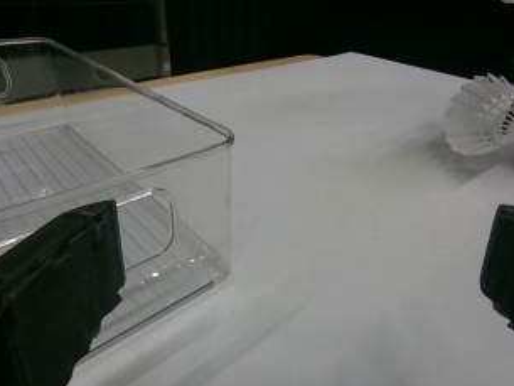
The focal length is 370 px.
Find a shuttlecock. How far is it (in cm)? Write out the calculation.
Pixel: (489, 122)
Edges: (480, 77), (496, 148)
Size in the image = sqrt((496 - 480)^2 + (148 - 77)^2) = 73 px
Physical size: about 5.8 cm
Distance = focal length * physical size / size in the image = 370 * 5.8 / 73 = 29.4 cm
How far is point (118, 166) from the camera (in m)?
0.274
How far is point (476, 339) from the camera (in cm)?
17.1
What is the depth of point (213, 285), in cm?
18.7
